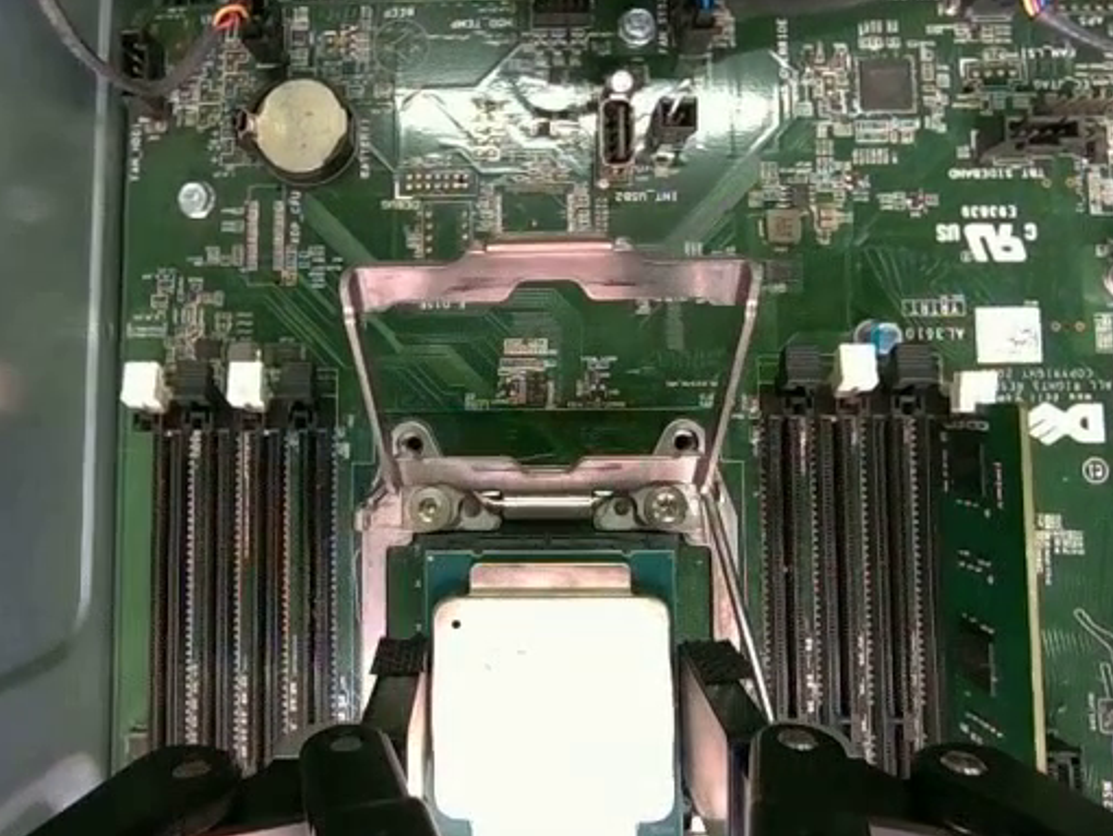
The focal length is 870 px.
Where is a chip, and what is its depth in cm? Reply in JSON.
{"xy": [884, 77], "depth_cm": 18.0}
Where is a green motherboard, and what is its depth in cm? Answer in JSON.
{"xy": [948, 190], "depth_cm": 17.8}
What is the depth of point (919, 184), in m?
0.178
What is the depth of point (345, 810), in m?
0.090
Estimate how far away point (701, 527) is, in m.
0.169
